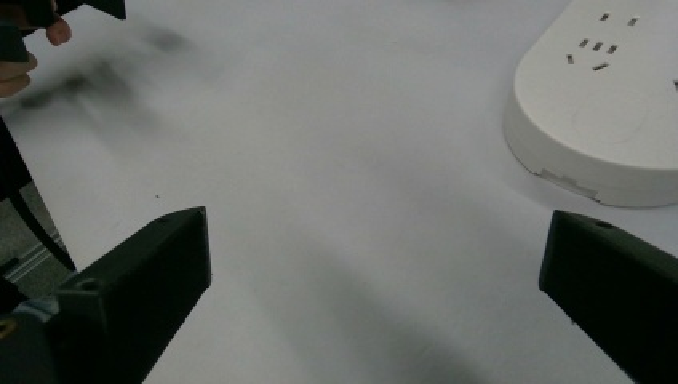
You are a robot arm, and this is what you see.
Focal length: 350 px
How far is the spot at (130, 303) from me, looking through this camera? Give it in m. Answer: Approx. 0.061 m
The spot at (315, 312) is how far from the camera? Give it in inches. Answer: Approx. 6.4 in
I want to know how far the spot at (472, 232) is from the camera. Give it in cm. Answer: Approx. 16.6 cm
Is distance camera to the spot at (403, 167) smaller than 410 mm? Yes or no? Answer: Yes
